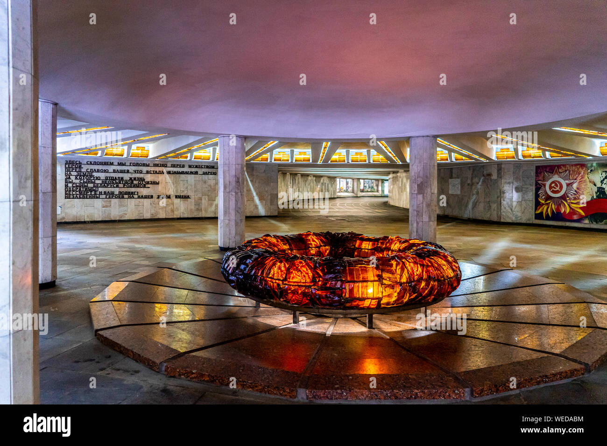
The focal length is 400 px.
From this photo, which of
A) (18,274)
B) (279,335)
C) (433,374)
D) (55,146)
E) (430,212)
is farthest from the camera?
(430,212)

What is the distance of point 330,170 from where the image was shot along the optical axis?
3123 centimetres

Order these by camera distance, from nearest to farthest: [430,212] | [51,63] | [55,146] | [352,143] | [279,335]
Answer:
[279,335] → [51,63] → [55,146] → [430,212] → [352,143]

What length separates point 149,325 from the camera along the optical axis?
18.5ft

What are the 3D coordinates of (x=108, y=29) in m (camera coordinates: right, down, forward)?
(-2.90, -2.88, 5.95)

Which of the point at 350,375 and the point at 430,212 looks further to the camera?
the point at 430,212

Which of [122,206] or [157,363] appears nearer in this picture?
[157,363]

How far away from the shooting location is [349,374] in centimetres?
418

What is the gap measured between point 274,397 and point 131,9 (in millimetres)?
5228

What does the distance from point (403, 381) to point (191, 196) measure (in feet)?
81.7

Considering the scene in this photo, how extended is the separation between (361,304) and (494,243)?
41.7 ft

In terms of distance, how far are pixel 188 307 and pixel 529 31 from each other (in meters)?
6.78

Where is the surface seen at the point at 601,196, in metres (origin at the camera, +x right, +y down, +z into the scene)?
(15.18, -1.37, 20.39)

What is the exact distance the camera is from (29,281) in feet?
9.01

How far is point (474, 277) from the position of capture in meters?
8.67

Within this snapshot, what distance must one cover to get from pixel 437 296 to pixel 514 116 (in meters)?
6.89

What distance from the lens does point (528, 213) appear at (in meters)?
24.1

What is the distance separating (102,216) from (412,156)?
19.6 meters

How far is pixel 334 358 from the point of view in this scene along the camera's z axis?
4.65m

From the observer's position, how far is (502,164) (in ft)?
81.3

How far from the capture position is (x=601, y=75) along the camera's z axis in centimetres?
742

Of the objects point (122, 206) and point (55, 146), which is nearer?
point (55, 146)

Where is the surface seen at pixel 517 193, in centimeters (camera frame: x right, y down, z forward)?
(1297, -177, 2425)
